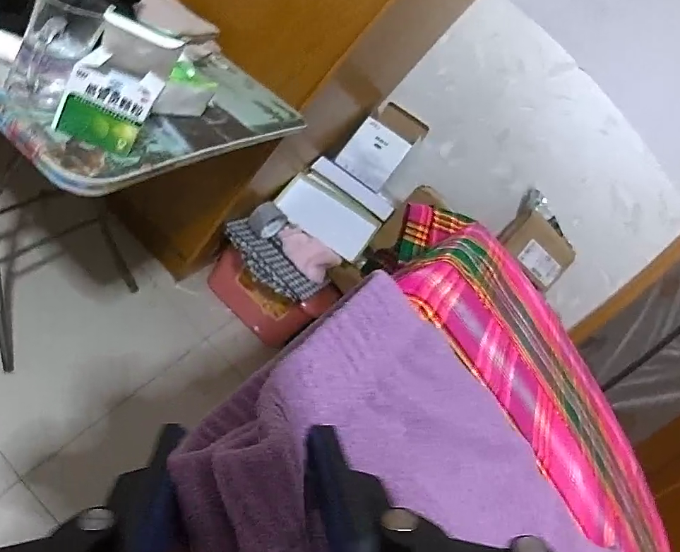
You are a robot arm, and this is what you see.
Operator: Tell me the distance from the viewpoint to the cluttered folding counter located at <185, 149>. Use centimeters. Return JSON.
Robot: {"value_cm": 47.2}
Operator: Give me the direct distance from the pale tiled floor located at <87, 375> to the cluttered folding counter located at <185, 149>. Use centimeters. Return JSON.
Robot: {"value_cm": 58.3}
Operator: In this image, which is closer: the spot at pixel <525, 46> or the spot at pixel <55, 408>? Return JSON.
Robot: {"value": "spot at pixel <55, 408>"}
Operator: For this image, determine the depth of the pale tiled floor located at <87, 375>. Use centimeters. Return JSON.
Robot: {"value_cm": 78.0}
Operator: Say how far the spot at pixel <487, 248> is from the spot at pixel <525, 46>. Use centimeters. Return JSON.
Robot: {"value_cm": 98.0}
